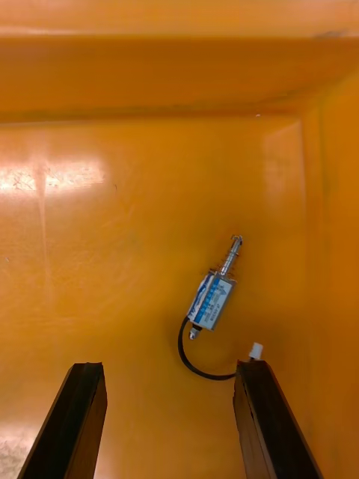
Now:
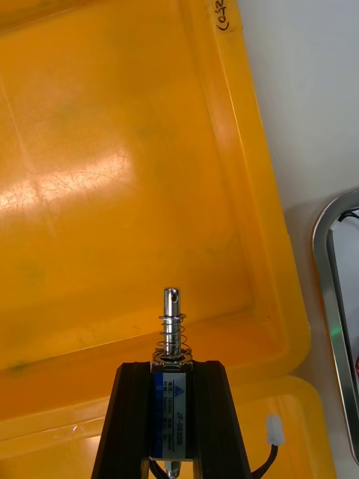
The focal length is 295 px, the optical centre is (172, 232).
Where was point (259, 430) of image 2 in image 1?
out of view
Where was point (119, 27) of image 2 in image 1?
[222, 153]
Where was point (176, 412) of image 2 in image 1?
moved
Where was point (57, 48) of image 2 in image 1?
[133, 158]
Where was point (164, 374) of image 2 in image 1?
moved
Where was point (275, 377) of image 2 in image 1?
out of view
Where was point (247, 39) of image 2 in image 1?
out of view
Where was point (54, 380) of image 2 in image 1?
out of view
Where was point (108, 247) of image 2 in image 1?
[140, 438]
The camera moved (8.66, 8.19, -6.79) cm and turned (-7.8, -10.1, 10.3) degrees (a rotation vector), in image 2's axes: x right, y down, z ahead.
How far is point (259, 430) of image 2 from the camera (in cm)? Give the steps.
Match in image 1: out of view, so can't triangulate
Depth ≈ 28.2 cm
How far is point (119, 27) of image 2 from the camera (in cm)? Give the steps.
Match in image 1: (222, 153)
Lens distortion: small
Corrected for the turn = (222, 153) rotated by (7.8, 10.1, -10.3) degrees = (261, 90)
Parallax in x = 261 - 119 = 142 px
Pixels from centre = 261 - 172 = 89 px
Depth = (focal length * move right - pixels from centre * move ahead) / parallax = (295 * 8.66 - 89 * (-6.79)) / 142 = (2554.7 - (-604.31)) / 142 = 3159.01 / 142 = 22.2 cm
